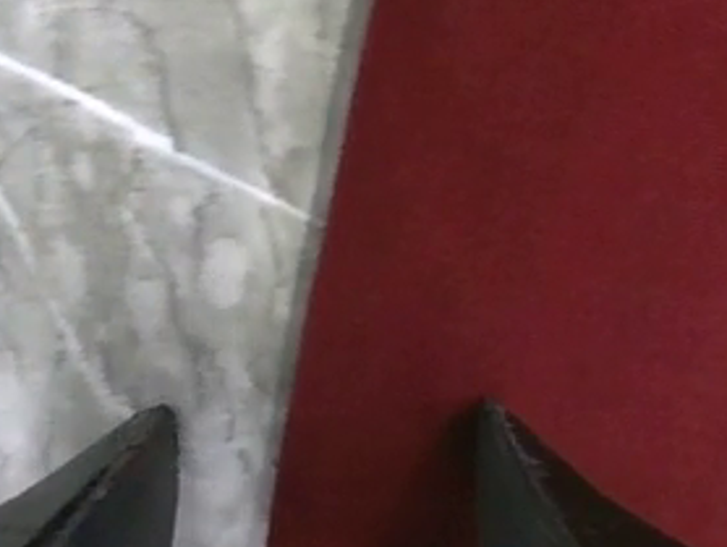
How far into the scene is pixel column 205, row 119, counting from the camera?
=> approx. 13.6 centimeters
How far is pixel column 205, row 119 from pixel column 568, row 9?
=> approx. 4.9 centimeters
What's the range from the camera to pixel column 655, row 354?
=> approx. 15.0 centimeters
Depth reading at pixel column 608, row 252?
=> approx. 14.5 centimeters
